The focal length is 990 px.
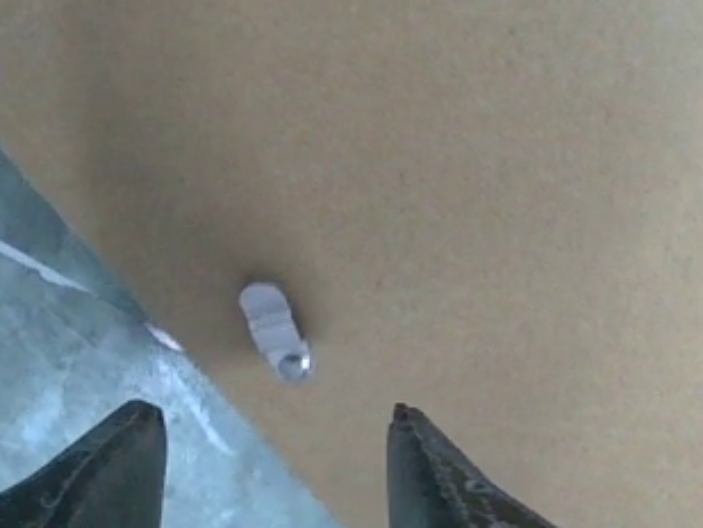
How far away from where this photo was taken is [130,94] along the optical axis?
149mm

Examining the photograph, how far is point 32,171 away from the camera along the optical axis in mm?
154

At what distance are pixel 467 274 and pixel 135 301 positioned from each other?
5.9cm

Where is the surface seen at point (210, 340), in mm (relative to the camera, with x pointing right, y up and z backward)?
(-25, -14, -173)

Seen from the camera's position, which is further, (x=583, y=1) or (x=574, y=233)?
(x=574, y=233)

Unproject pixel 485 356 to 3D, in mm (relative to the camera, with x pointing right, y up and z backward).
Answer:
(24, -17, -178)

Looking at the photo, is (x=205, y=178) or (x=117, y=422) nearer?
(x=117, y=422)

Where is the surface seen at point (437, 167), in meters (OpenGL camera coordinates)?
(0.014, 0.015, -0.158)

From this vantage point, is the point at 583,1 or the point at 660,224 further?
the point at 660,224

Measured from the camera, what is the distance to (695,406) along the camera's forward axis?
0.609 ft

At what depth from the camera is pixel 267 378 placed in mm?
178

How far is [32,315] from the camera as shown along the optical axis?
16.7 centimetres

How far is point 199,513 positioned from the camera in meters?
0.189

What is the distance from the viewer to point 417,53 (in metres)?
0.147

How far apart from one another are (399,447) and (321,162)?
50mm

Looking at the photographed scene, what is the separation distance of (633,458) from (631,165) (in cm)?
6.5

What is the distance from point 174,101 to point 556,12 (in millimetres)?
58

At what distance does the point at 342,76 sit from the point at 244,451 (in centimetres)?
7.9

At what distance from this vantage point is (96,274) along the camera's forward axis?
170 mm

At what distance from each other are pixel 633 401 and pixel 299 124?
0.274 ft

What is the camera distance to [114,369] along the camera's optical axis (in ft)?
0.574
